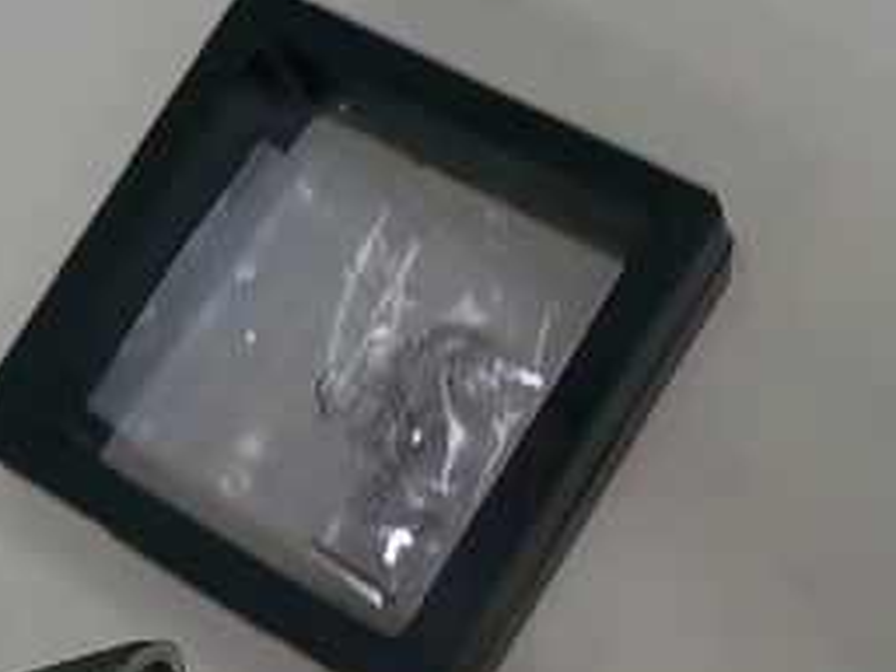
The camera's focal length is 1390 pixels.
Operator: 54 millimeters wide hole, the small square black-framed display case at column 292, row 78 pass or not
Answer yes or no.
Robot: no
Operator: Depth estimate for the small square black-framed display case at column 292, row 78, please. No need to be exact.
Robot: roughly 176 millimeters
